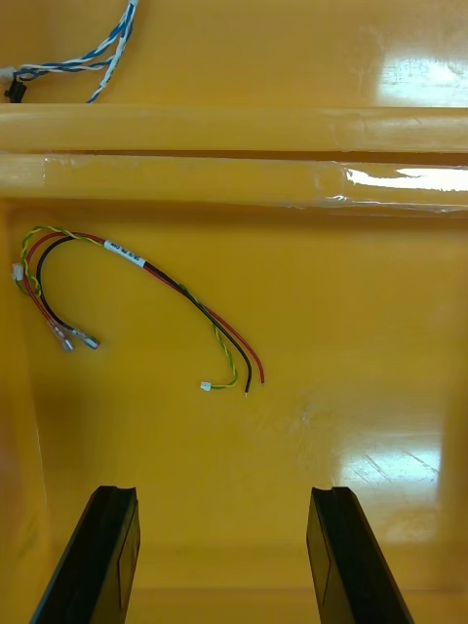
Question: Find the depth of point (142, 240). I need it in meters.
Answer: About 0.208 m

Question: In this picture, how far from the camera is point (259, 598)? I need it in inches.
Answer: About 10.8 in

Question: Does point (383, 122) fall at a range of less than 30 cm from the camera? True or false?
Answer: True

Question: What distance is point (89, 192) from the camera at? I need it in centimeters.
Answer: About 13.9 cm

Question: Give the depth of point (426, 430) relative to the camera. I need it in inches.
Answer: About 9.6 in

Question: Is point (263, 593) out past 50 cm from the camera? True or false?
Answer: False

